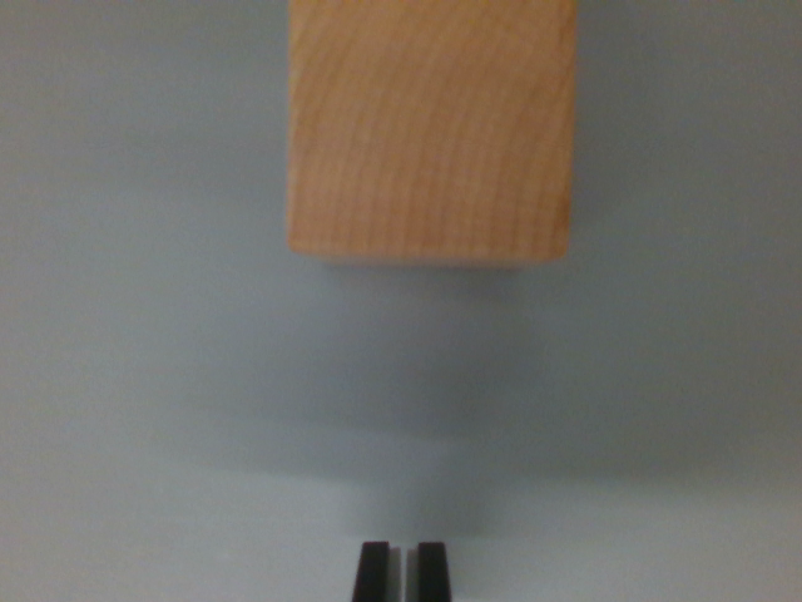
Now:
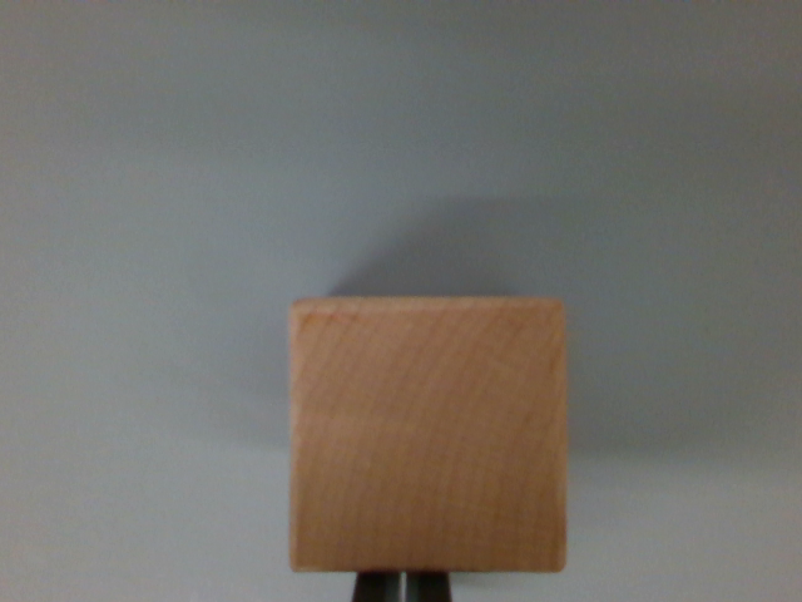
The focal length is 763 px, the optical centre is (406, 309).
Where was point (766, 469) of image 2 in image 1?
[765, 62]
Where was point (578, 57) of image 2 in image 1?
out of view
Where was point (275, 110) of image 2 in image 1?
out of view
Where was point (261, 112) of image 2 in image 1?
out of view
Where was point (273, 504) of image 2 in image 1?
[265, 102]
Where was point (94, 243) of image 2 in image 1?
out of view
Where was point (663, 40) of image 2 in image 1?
out of view
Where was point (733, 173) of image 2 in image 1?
out of view
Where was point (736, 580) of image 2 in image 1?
[735, 176]
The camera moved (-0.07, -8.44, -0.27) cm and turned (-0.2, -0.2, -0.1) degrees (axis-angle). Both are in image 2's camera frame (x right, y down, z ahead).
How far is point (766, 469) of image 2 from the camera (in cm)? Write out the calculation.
Match in image 1: (765, 62)
Lens distortion: small
Corrected for the turn = (765, 62) rotated by (0.2, 0.2, 0.1) degrees = (769, 59)
Disparity in y = 59 - 469 = -410 px
Pixels from centre = 59 - 309 = -250 px
Depth = (focal length * move down - pixels from centre * move ahead) / disparity = (763 * (-8.44) - (-250) * (-0.27)) / (-410) = (-6439.72 - 67.5) / (-410) = -6507.22 / (-410) = 15.9 cm
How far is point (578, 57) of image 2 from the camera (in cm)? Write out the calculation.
Match in image 1: out of view, so can't triangulate
Depth: about 15.8 cm
